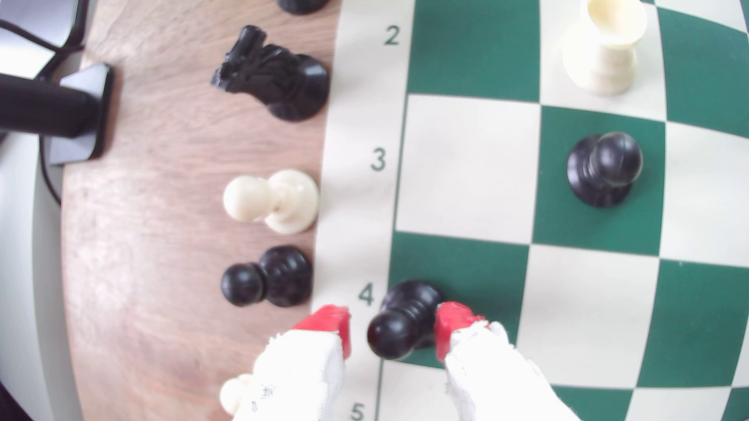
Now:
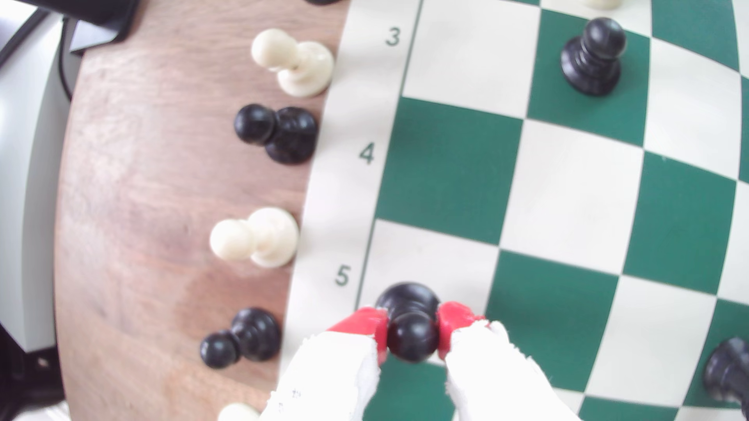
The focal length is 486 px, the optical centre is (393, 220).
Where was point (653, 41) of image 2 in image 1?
[668, 126]
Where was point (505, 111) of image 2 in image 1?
[509, 238]
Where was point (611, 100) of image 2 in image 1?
[624, 208]
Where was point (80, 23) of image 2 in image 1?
[53, 137]
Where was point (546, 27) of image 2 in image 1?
[548, 129]
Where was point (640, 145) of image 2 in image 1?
[656, 254]
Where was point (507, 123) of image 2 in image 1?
[512, 251]
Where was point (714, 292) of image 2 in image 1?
[728, 383]
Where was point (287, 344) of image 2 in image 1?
out of view
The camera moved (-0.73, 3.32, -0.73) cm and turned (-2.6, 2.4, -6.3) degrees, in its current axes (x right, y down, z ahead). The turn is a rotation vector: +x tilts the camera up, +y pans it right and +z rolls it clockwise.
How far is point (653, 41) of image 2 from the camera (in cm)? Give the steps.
Same point in image 1: (668, 126)
Lens distortion: too large to triangulate
Depth: about 11.9 cm
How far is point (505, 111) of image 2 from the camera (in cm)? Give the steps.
Same point in image 1: (509, 238)
Lens distortion: small
With the camera's turn undone = (509, 238) rotated by (2.6, -2.4, 6.3) degrees = (486, 227)
Shift in y = 227 - 111 = 116 px
Pixels from centre = 227 - 220 = 7 px
Depth = (focal length * move down - pixels from centre * move ahead) / shift = (486 * 3.32 - 7 * (-0.73)) / 116 = (1613.52 - (-5.11)) / 116 = 1618.63 / 116 = 14.0 cm
